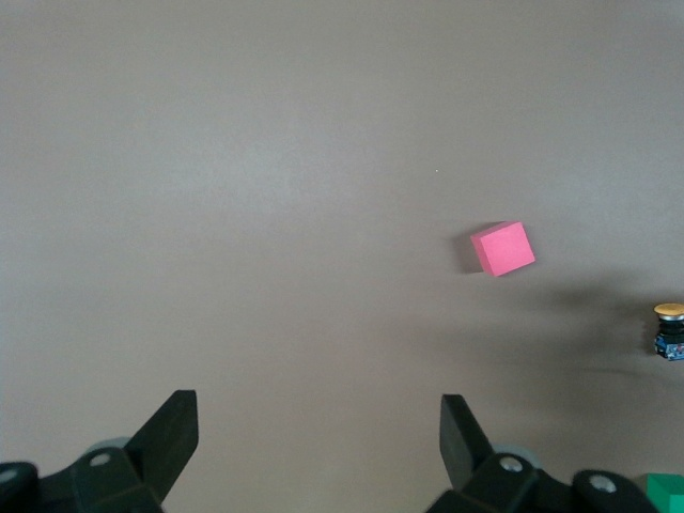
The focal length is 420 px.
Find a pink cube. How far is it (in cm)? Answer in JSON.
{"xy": [502, 246], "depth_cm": 56.6}
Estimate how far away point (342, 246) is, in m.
0.646
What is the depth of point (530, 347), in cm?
63.7
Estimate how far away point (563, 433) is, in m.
0.646
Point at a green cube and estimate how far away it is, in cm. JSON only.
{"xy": [664, 486], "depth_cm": 61.9}
